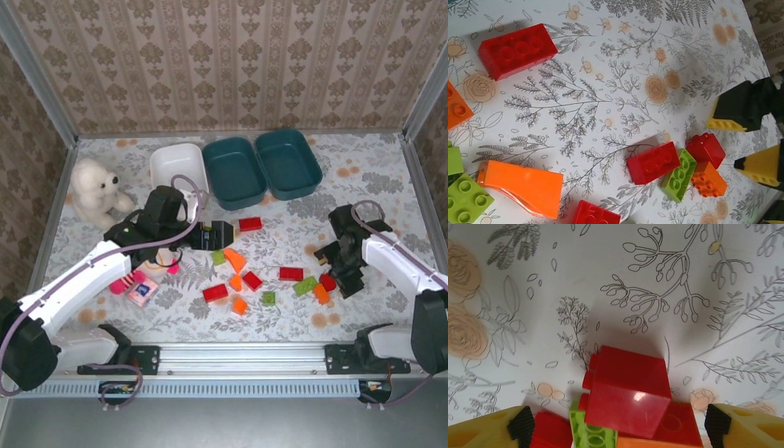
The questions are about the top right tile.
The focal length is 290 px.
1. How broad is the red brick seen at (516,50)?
34 millimeters
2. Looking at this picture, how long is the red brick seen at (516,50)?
66 millimeters
